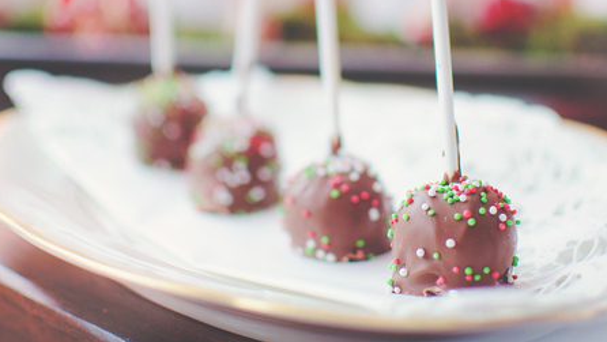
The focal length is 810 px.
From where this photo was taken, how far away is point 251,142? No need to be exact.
32 cm

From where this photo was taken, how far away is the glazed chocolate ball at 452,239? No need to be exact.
23 cm

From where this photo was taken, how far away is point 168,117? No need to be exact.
37 cm

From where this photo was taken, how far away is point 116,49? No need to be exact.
50 cm

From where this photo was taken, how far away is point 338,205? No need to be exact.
27 cm

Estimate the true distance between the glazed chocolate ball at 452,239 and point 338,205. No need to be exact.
5 cm

